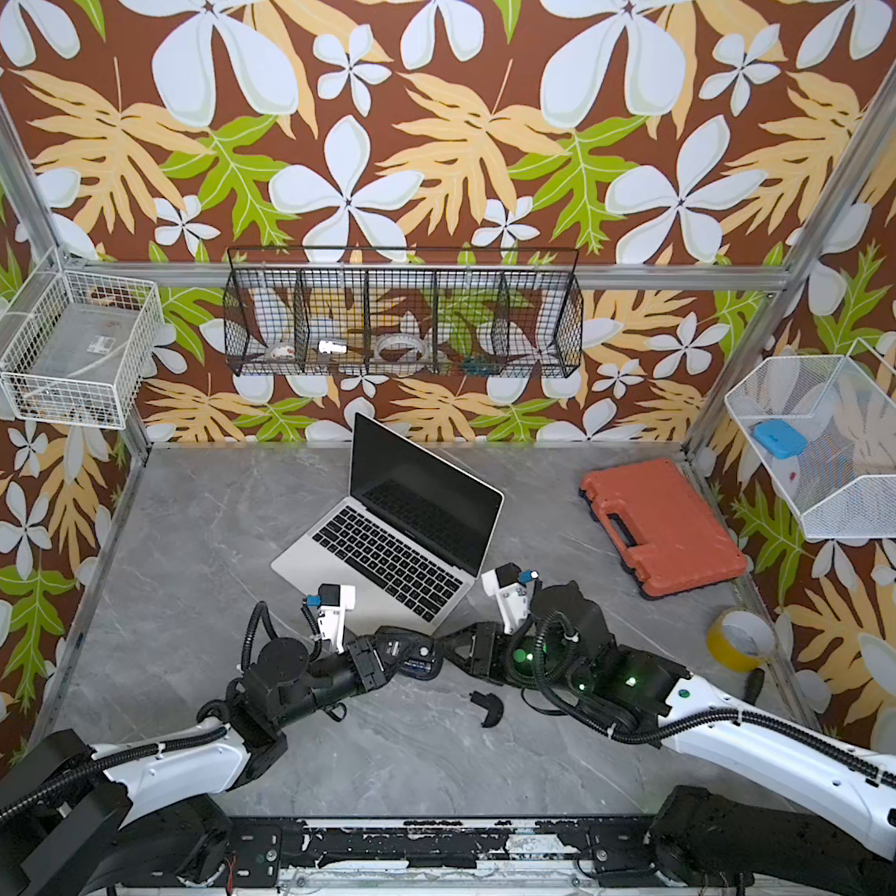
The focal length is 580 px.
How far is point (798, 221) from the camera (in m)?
0.898
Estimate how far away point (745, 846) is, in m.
0.578
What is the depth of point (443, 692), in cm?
89.7
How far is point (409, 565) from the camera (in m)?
1.027
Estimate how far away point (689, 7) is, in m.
0.690
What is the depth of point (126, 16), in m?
0.698
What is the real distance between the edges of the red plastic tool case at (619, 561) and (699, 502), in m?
0.198
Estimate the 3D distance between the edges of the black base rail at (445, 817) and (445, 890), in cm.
8.3
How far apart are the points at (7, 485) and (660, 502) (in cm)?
108.2
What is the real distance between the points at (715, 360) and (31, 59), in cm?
117.0
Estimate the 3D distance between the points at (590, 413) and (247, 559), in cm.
75.2
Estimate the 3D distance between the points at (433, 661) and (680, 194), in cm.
77.1
